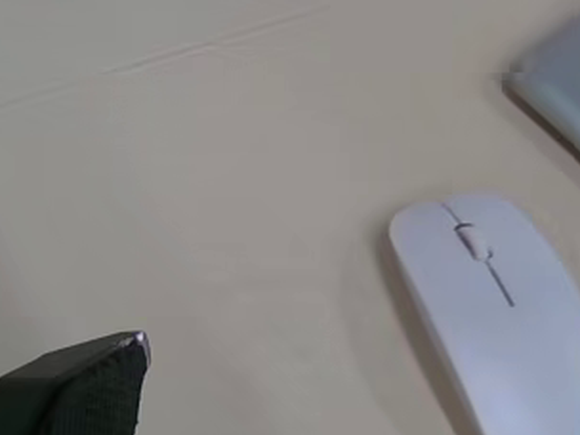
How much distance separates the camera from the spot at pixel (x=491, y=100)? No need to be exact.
33 centimeters
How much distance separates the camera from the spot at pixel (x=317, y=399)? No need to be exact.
25 centimeters
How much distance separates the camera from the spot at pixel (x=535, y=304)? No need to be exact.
26 centimeters
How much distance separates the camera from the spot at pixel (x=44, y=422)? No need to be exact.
7 centimeters
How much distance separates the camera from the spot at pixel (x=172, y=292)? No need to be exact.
27 centimeters
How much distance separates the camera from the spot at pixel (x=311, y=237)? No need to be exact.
29 centimeters
